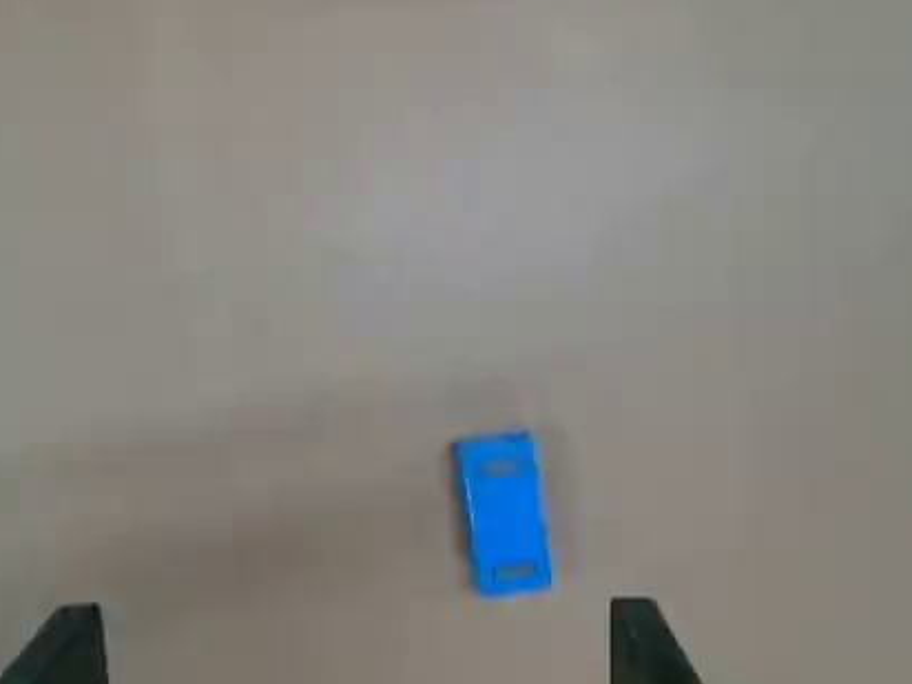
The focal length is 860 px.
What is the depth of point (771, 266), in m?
0.628
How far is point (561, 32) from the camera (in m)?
0.620
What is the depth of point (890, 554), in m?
0.635
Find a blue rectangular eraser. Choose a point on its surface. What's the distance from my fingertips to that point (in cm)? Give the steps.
Where the fingertips would meet: at (365, 605), depth ≈ 15.6 cm
Blue rectangular eraser: at (510, 556), depth ≈ 59.8 cm
Forward = object depth − fingertip depth = 59.8 − 15.6 = 44.2 cm
Right of the fingertips ≈ 7.7 cm
Down from the fingertips ≈ 12.1 cm
Distance = √(forward² + right² + down²) = √(44.2² + 7.7² + 12.1²) = 46.5 cm
